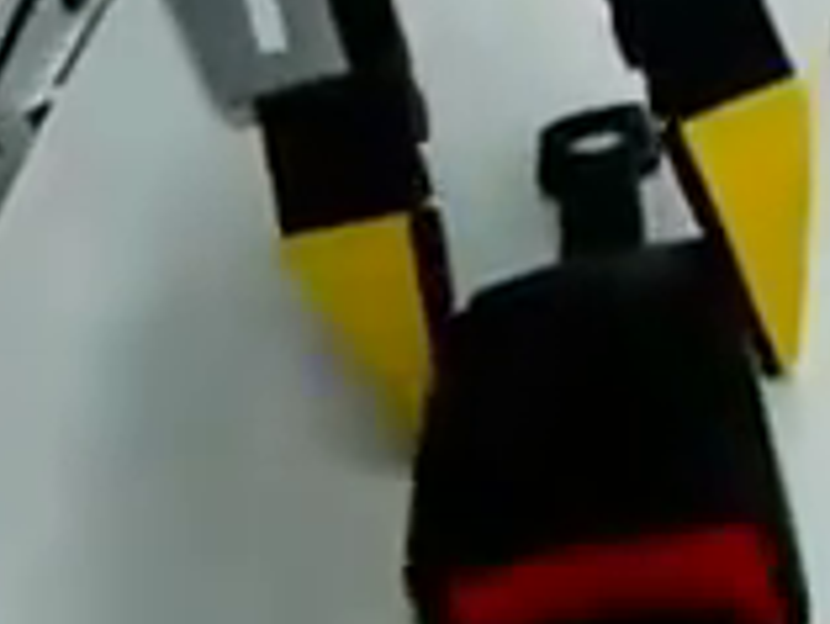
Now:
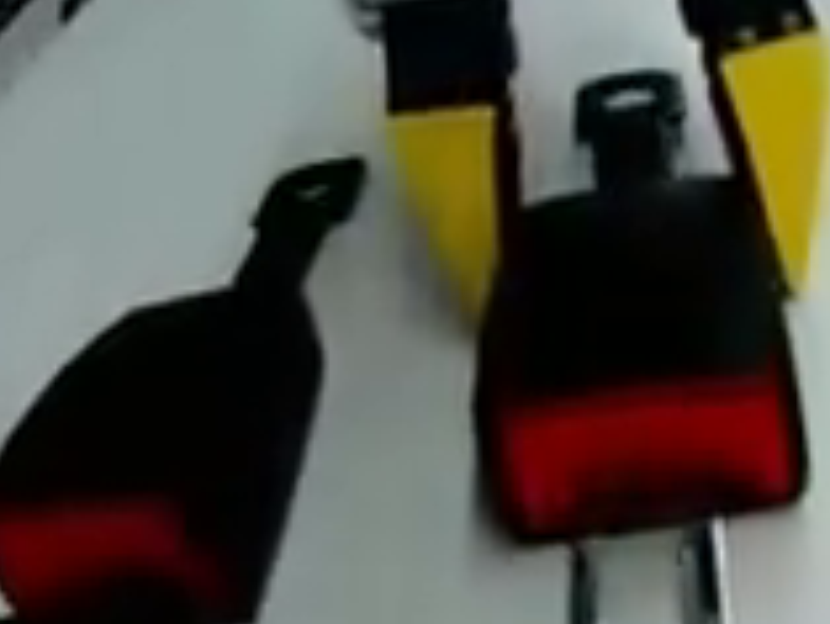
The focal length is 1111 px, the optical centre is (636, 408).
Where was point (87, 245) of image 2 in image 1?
hidden
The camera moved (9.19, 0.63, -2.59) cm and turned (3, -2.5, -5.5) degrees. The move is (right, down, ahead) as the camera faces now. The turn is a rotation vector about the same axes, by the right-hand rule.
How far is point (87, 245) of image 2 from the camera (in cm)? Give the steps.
Match in image 1: hidden, so can't triangulate
Estimated depth: about 29.7 cm
